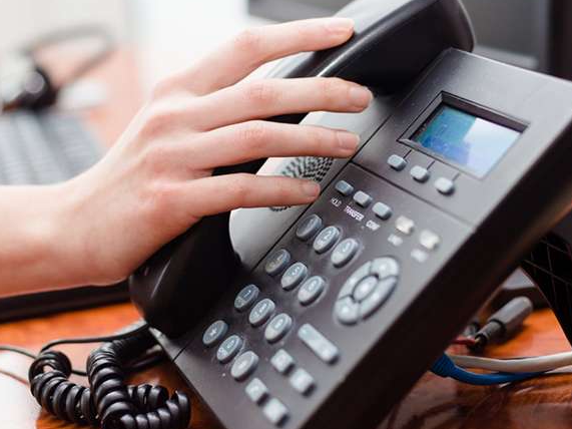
<question>Which is the more faraway one, the coiled cable bundle or the black headphones?</question>
<answer>black headphones</answer>
<question>Estimate how far from the lens the telephone handset is. Report lengths in inches. Digits only.</question>
<answer>25.2</answer>
